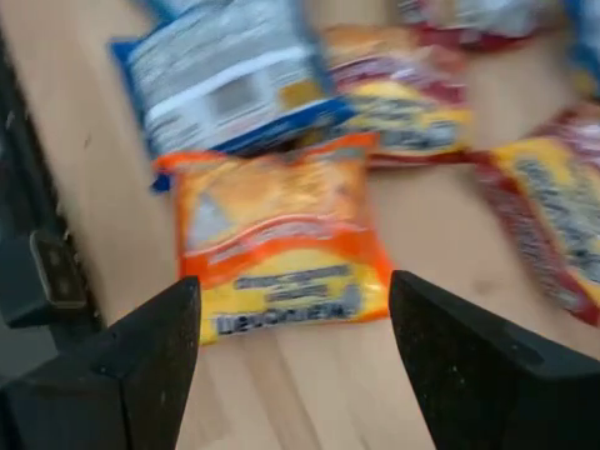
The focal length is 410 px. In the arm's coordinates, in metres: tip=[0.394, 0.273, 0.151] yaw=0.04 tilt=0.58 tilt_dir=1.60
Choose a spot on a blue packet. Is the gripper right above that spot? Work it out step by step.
Blue packet: pixel (228, 81)
Where the gripper would land: (275, 306)
Gap right in the image ≈ -0.028 m
Gap up in the image ≈ 0.133 m
Image right, in the arm's axes = (cos(yaw), sin(yaw)) = (cos(0.04), sin(0.04)) = (0.999, 0.040)
Image up, in the arm's axes = (-sin(yaw), cos(yaw)) = (-0.040, 0.999)
Move = gap right × image right + gap up × image up = -0.028 × (0.999, 0.040) + 0.133 × (-0.040, 0.999) = (-0.033, 0.132) m
Target = tip + move = (0.394, 0.273) + (-0.033, 0.132) = (0.361, 0.405) m
Length of the move = √((-0.033)² + 0.132²) = 0.136 m
Lined up (within 0.02 m)? 0.136 ≥ 0.02, so no
